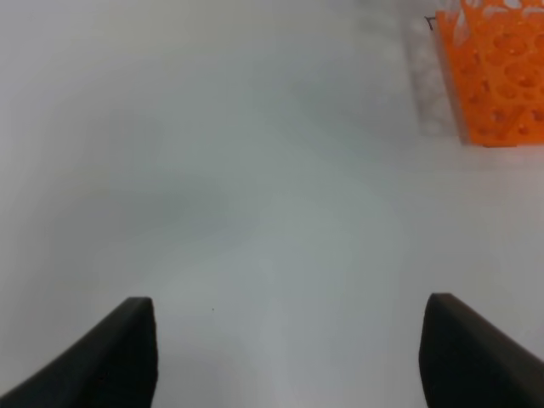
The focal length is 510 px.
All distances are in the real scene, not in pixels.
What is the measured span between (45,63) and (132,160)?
0.139 metres

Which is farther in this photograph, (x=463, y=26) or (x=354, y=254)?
(x=463, y=26)

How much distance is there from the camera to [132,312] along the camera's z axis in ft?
0.357

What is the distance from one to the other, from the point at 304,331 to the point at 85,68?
30.9 centimetres

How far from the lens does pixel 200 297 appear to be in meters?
0.368

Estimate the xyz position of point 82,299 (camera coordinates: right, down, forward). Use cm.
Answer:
(-13.5, 6.5, 36.3)

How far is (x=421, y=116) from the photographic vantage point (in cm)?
46.3

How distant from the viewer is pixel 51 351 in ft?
1.130

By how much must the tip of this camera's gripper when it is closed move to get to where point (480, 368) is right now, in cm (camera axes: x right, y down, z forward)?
(3.3, -0.1, -3.0)

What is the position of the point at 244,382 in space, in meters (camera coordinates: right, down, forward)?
(-0.021, 0.115, 0.340)

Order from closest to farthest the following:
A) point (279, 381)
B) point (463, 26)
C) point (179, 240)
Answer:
1. point (279, 381)
2. point (179, 240)
3. point (463, 26)

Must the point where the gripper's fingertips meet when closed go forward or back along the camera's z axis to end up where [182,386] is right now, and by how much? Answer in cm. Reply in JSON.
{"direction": "forward", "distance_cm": 21.3}

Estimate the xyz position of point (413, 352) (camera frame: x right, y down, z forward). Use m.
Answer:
(0.094, 0.100, 0.356)

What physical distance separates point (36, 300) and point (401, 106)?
338mm

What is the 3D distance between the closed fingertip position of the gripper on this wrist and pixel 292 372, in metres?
0.235

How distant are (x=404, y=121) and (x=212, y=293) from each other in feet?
0.751

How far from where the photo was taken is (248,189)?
0.416m

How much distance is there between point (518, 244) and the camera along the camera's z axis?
0.402 metres

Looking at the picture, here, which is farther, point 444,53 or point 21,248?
point 444,53

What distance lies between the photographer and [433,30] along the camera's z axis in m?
0.520

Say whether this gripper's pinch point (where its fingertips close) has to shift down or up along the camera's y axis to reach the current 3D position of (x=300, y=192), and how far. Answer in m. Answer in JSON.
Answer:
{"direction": "up", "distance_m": 0.042}

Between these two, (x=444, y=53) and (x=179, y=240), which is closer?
(x=179, y=240)

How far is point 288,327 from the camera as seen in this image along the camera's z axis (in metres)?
0.360

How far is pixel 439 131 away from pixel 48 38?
0.371 metres

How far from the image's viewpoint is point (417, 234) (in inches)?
15.85

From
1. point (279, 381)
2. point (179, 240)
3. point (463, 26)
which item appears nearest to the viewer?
point (279, 381)

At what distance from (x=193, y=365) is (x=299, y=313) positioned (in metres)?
0.081
